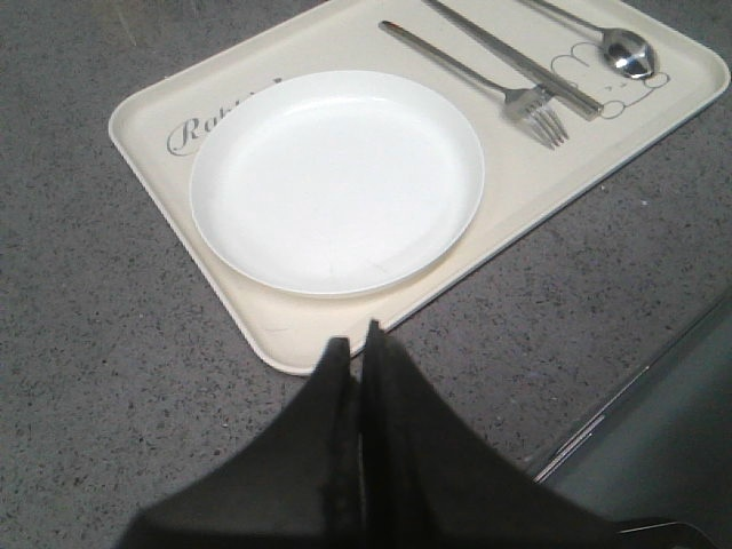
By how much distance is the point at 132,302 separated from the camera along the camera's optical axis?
1.087 ft

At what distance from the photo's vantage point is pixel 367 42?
17.83 inches

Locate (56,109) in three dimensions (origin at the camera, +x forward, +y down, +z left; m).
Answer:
(0.437, -0.108, 0.240)

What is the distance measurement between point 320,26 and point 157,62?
5.39 inches

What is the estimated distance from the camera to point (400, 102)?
1.299 feet

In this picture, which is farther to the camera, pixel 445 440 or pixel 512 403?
pixel 512 403

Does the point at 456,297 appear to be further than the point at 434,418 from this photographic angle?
Yes

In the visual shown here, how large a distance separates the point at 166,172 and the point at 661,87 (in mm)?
351

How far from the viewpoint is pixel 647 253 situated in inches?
12.83

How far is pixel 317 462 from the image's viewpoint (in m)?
0.071

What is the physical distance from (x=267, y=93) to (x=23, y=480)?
0.895ft

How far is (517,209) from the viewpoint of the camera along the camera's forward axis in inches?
13.72

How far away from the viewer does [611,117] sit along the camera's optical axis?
1.268 ft

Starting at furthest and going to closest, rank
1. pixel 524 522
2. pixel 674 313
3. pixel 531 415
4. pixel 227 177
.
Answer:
pixel 227 177
pixel 674 313
pixel 531 415
pixel 524 522

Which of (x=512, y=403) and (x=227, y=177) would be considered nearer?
(x=512, y=403)

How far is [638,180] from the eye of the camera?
0.356 metres

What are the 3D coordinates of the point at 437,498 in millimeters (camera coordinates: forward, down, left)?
(63, 28, -8)

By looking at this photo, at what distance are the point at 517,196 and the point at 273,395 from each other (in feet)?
0.625

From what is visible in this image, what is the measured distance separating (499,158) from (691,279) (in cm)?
13.4

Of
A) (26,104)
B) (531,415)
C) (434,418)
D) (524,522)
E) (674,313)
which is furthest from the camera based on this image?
(26,104)

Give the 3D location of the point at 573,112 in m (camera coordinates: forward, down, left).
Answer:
(0.391, -0.095, -0.143)

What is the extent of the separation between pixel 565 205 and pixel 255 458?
31.4 cm

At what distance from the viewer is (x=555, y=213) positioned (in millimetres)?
347
